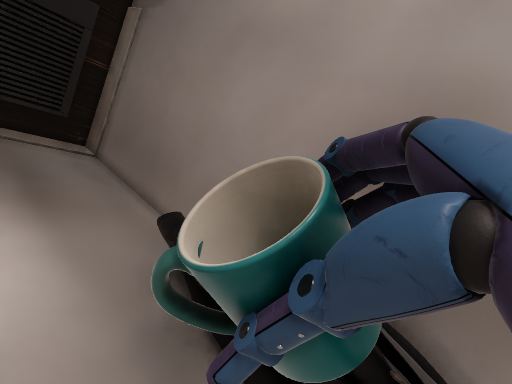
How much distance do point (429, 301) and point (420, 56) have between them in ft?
2.002

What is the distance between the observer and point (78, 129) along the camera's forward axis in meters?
1.374

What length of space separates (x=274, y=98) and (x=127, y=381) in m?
0.617

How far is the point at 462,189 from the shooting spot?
85 millimetres

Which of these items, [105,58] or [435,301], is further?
[105,58]

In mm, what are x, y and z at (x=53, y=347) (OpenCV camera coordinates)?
(-251, 193, 417)

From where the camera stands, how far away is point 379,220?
0.092 m

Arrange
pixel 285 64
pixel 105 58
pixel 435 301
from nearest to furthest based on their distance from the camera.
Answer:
pixel 435 301
pixel 285 64
pixel 105 58

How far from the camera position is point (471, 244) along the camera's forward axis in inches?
2.92

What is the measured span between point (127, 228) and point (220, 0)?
27.10 inches

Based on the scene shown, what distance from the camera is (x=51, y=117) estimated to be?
129.2 centimetres

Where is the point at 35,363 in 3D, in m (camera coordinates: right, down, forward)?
(-0.254, 0.197, 0.386)

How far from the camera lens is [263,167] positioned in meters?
0.188

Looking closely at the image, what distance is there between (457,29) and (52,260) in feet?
2.578

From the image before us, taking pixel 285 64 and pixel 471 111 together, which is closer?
pixel 471 111

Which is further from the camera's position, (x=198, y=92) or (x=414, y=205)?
(x=198, y=92)

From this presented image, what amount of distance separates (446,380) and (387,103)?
45.4cm

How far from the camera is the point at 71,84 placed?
123.3 centimetres

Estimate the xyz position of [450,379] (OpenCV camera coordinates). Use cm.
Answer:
(28.5, 27.5, 49.2)

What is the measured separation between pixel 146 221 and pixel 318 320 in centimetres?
87.5

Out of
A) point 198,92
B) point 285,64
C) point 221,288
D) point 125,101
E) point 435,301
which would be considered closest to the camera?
point 435,301

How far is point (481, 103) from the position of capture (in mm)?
511

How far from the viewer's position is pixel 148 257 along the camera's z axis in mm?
733
